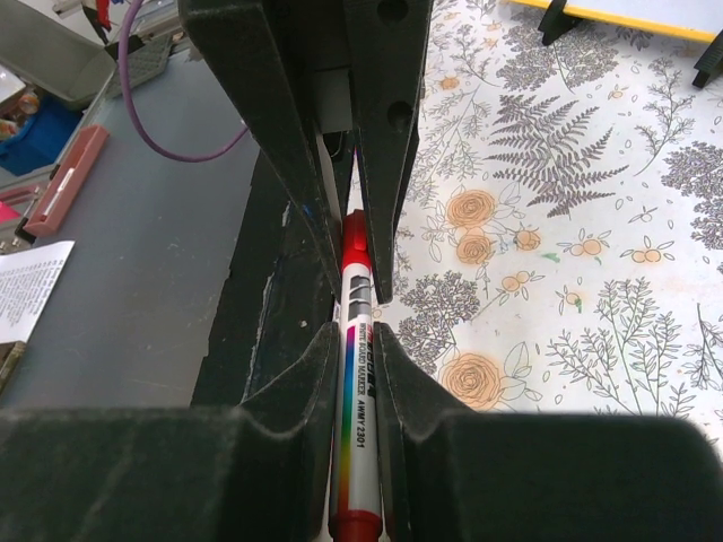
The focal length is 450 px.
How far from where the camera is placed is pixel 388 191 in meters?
0.152

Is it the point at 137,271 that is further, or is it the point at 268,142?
the point at 137,271

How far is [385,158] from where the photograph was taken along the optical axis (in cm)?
14.6

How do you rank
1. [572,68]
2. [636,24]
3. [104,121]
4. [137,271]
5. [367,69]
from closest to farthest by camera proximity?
[367,69], [636,24], [572,68], [137,271], [104,121]

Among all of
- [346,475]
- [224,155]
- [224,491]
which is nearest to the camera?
[224,491]

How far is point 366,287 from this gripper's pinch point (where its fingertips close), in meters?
0.016

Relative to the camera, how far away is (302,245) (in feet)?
1.379

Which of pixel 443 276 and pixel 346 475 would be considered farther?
pixel 443 276

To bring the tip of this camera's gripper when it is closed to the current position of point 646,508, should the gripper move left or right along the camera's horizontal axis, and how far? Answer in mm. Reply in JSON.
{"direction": "right", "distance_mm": 21}

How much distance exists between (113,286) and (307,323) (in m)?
0.274

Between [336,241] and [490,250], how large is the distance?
204 mm

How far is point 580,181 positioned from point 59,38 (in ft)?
8.388

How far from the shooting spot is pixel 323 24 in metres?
0.129

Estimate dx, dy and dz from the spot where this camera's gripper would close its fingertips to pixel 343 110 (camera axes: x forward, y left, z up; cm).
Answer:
(2.7, 0.6, 8.5)

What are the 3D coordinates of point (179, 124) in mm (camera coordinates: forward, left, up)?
(648, 269, 222)

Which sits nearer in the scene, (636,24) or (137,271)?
(636,24)

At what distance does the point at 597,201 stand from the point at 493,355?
0.141m

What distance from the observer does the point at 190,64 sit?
0.753 meters

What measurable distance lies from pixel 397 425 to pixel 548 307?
0.845ft

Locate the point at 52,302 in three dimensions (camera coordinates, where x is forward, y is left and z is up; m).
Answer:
(0.531, 0.374, -0.032)

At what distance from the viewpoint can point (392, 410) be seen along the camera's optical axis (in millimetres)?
80

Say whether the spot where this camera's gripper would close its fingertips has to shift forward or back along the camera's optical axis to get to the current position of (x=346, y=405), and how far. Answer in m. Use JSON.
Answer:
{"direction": "back", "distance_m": 0.040}

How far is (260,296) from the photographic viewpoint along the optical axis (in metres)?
0.405

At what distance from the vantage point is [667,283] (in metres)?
0.277

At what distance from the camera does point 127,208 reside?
1.908ft

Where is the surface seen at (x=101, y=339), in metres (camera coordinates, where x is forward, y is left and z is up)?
(0.461, 0.273, -0.066)

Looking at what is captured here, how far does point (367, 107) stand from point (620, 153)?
0.951 feet
